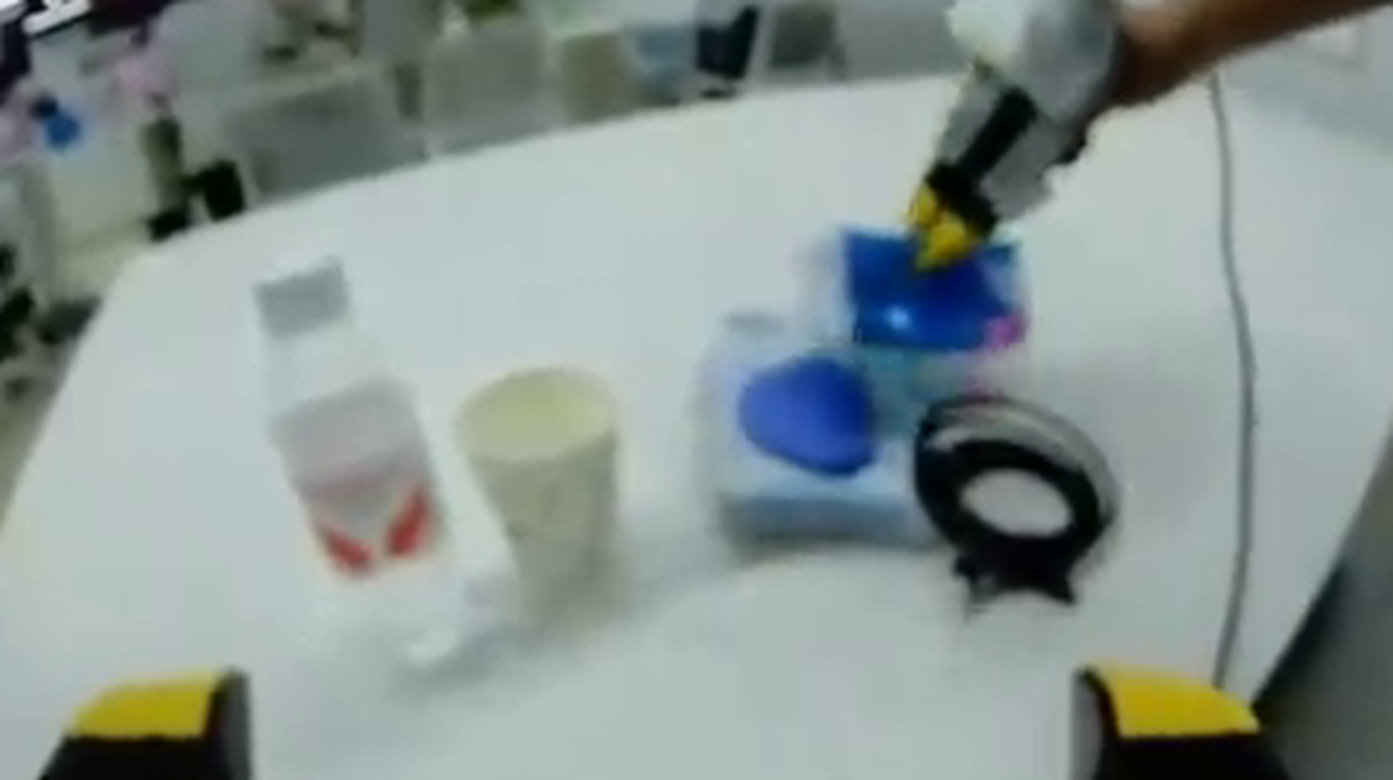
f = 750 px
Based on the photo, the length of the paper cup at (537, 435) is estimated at 98mm.
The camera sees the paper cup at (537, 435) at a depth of 305mm.
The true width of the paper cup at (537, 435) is 55mm.
